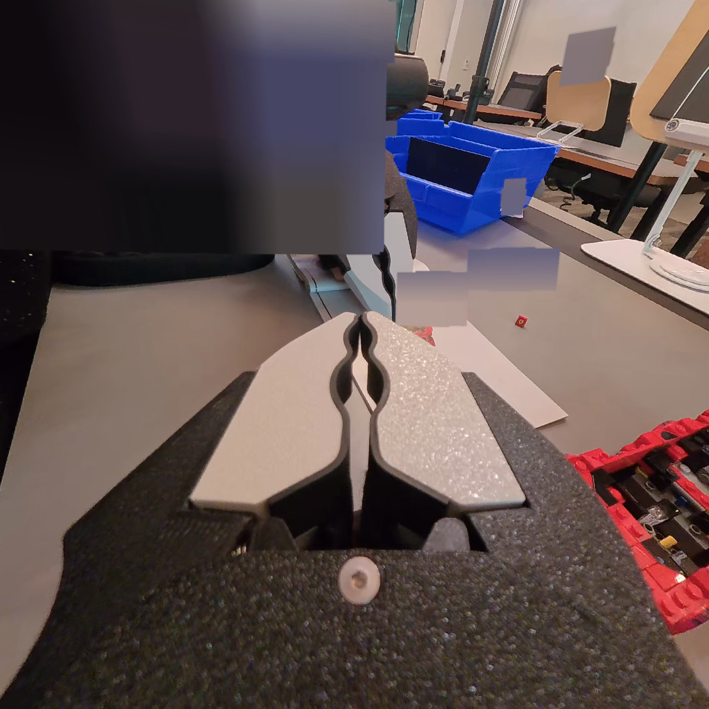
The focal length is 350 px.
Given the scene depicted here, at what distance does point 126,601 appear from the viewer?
5.4 centimetres

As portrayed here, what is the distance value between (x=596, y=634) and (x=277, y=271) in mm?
328

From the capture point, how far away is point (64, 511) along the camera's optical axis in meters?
0.157

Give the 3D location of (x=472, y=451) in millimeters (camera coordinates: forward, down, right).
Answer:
(74, 20, 25)

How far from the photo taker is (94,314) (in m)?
0.254

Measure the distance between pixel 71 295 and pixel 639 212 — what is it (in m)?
4.145

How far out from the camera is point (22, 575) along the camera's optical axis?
13.9cm

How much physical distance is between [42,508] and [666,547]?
0.893 feet

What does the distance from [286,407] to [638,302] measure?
45.6cm

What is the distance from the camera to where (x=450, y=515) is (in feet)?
0.211

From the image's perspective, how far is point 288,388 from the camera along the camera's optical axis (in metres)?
0.091

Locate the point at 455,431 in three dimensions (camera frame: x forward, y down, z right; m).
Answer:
(0.079, 0.017, 0.023)

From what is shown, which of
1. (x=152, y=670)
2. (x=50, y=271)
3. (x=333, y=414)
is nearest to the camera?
(x=152, y=670)

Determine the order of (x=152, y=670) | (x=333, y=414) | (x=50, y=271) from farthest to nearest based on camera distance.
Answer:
1. (x=50, y=271)
2. (x=333, y=414)
3. (x=152, y=670)

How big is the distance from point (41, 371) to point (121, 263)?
4.12 inches

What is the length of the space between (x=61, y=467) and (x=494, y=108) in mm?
2804

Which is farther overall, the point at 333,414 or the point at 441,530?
the point at 333,414

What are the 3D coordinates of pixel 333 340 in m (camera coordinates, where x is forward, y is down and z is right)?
(0.109, -0.005, -0.006)

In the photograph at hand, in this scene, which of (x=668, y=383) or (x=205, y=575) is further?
(x=668, y=383)

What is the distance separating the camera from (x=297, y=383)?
93 millimetres

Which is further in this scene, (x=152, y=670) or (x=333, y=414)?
(x=333, y=414)

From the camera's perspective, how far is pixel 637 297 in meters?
0.391

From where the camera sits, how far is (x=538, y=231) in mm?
525
